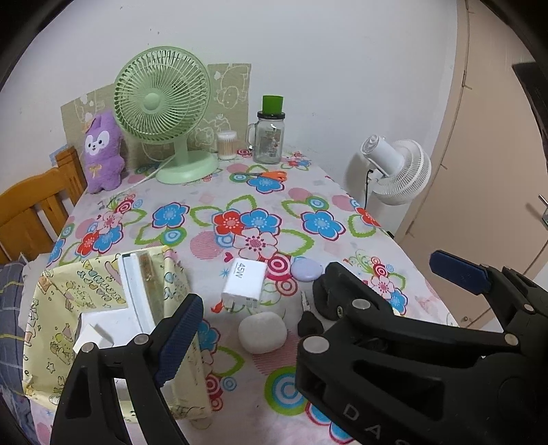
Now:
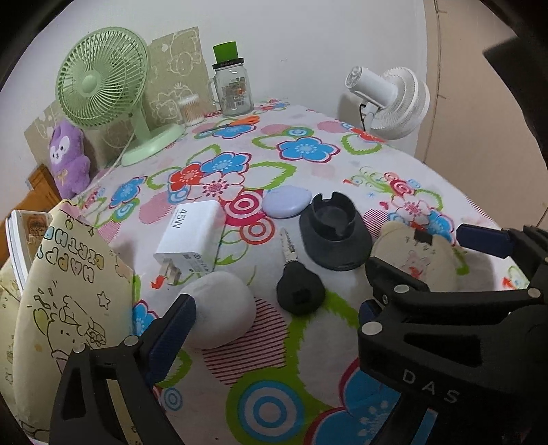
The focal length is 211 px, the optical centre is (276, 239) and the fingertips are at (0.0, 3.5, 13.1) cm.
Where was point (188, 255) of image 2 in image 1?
[249, 299]
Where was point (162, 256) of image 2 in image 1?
[230, 295]
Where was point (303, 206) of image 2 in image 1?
[317, 276]
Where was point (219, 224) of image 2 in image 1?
[263, 278]
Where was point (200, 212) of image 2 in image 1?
[255, 270]
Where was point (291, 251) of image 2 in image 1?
[307, 304]
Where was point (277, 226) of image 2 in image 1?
[299, 286]
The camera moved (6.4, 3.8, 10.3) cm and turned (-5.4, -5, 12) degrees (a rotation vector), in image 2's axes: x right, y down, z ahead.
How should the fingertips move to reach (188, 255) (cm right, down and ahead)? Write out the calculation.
In image 1: (249, 299)
Lens distortion: small
With the camera's turn undone = (249, 299) rotated by (5.4, 5, -12) degrees = (278, 280)
Shift in x = 278 - 188 = 90 px
Pixels from centre = 278 - 276 = 2 px
Depth = (focal length * move right - pixels from centre * move ahead) / shift = (211 * 6.4 - 2 * 10.3) / 90 = (1350.4 - 20.6) / 90 = 1329.8 / 90 = 14.8 cm
Right of the camera ≈ -6.5 cm
Down from the camera ≈ 1.2 cm
From the fingertips = (right, down, depth) - fingertips = (-6.5, 1.2, 14.8) - (0.0, 3.5, 13.1) = (-6.5, -2.3, 1.7) cm
Would closing now pinch that exact spot? no
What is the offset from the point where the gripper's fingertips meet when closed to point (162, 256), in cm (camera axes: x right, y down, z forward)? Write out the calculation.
In image 1: (230, 295)
Lens distortion: too large to triangulate
Estimated depth ≈ 14.4 cm
Right of the camera ≈ -8.6 cm
Down from the camera ≈ 1.3 cm
From the fingertips = (right, down, depth) - fingertips = (-8.6, 1.3, 14.4) - (0.0, 3.5, 13.1) = (-8.6, -2.2, 1.3) cm
Would closing now pinch that exact spot? no
